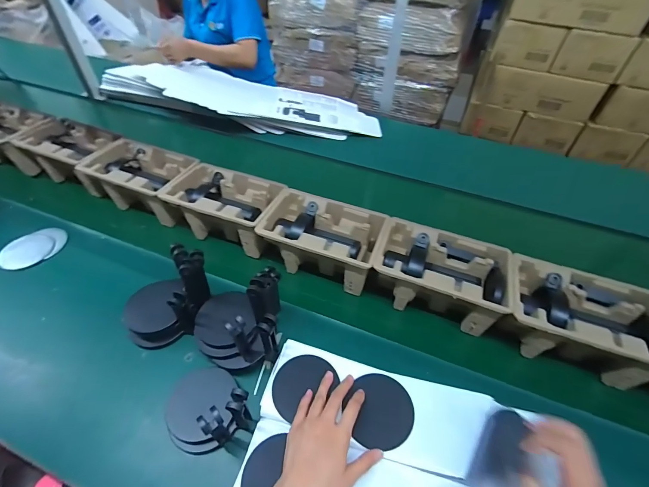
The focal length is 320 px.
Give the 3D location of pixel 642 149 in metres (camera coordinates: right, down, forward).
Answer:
(1.509, -0.444, 1.517)

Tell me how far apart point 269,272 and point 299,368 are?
15.0 centimetres

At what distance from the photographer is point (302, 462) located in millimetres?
349

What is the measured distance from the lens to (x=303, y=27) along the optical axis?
5.863 feet

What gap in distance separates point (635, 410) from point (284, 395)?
599 millimetres

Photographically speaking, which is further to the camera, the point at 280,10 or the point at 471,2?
the point at 280,10

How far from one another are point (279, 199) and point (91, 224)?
0.48 meters

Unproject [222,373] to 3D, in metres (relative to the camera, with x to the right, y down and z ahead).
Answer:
(-0.155, 0.199, 0.488)

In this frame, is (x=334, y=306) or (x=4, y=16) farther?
(x=4, y=16)

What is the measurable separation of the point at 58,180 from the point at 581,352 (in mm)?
1209

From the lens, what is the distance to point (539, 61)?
4.701 ft

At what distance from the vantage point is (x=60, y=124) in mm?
822

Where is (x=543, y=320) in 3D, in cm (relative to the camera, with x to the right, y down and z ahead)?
(33.0, 11.6, 48.1)

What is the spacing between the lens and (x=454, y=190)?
2.04 m

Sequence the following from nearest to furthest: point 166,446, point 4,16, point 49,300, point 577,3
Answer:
1. point 166,446
2. point 49,300
3. point 577,3
4. point 4,16

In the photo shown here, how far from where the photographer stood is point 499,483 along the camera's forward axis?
0.37 meters

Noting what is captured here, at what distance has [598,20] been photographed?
129.1cm

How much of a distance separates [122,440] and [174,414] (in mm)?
70

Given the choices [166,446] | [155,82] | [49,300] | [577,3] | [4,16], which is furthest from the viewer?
[4,16]

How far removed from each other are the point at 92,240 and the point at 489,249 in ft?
2.65

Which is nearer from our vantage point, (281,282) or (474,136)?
(281,282)

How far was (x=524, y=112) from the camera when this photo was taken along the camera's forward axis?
1.56 metres

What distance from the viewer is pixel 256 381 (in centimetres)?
49.6
